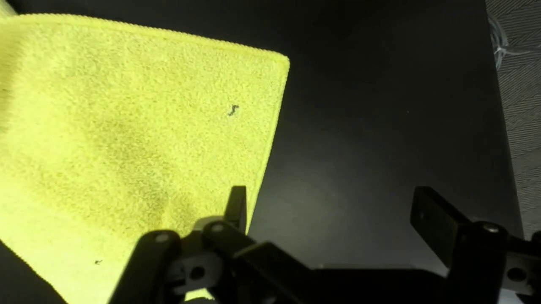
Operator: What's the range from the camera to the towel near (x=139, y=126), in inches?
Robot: Approx. 8.7 inches
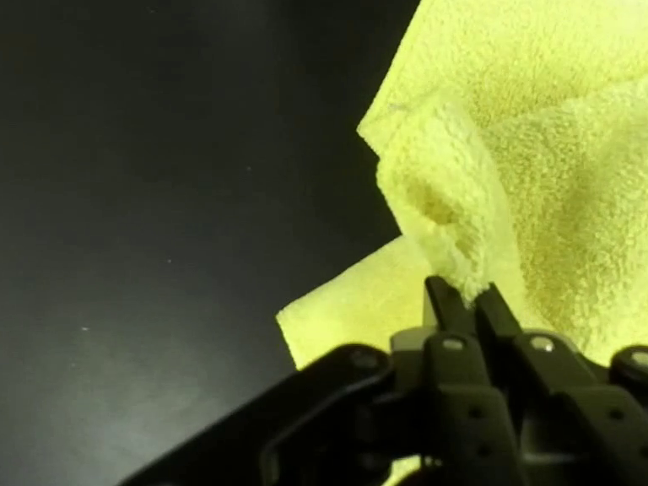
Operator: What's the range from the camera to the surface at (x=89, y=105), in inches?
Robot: Approx. 10.7 inches
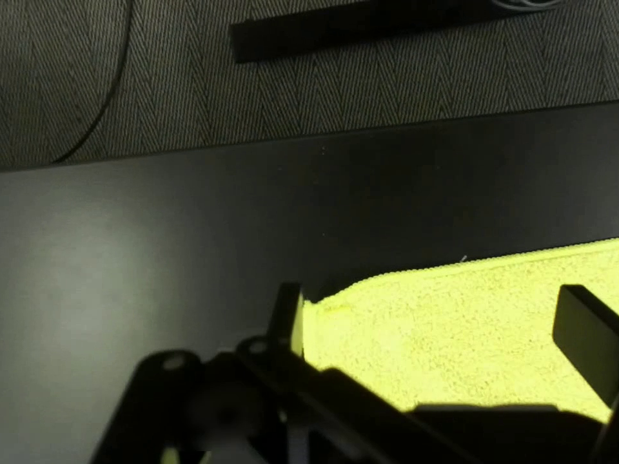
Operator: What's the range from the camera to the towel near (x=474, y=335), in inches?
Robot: Approx. 10.5 inches
